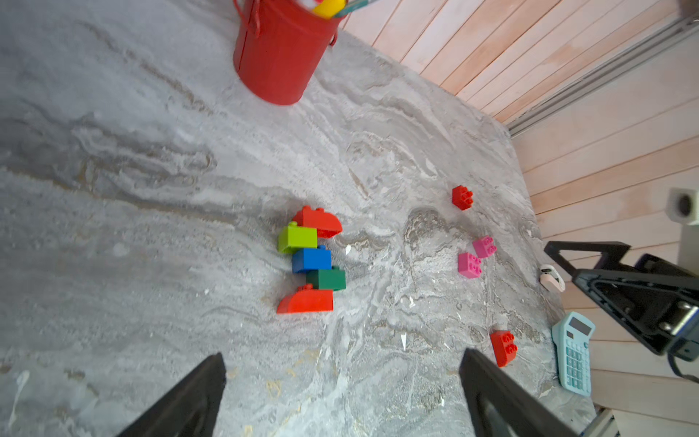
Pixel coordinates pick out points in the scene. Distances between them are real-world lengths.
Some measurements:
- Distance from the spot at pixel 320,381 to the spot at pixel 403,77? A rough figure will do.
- 50 cm.
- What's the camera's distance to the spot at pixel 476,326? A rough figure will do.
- 39 cm.
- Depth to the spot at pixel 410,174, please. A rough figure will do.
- 41 cm.
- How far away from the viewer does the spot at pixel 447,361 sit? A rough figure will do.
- 34 cm.
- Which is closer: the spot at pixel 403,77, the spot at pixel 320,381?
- The spot at pixel 320,381.
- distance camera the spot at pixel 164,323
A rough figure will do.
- 19 cm.
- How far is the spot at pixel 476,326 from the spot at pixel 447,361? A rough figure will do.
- 9 cm.
